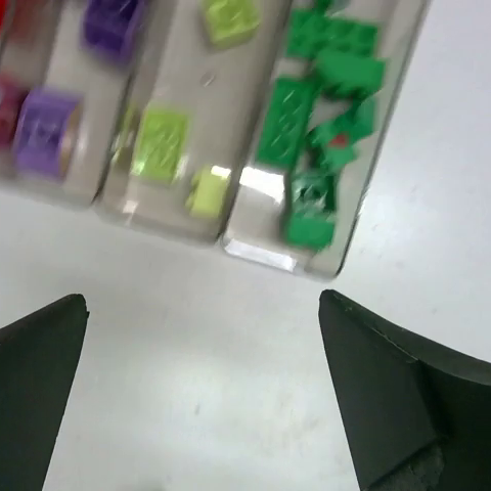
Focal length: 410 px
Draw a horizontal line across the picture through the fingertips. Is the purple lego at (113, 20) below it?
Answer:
no
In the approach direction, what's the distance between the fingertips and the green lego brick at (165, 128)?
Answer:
15.9cm
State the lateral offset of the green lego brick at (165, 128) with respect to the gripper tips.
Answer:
2.9cm left
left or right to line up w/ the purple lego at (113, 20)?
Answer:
left
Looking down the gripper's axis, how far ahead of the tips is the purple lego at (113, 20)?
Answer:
18.9cm
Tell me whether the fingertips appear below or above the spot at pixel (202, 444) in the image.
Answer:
above
